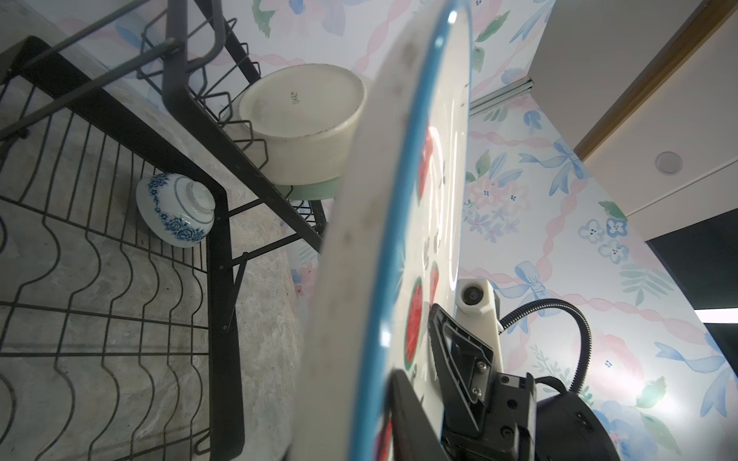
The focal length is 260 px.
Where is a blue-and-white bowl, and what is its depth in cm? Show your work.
Position in the image: (176, 209)
Edges: (158, 237), (188, 177)
Size in pixels = √((188 - 158)² + (237 - 177)²) = 67 px
Physical size ≈ 9.3 cm
Distance from the camera = focal length × physical size / size in pixels = 260 × 9.3 / 67 = 36.1 cm
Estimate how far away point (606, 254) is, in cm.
67.8
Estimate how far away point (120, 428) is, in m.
0.27
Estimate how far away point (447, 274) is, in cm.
21.5
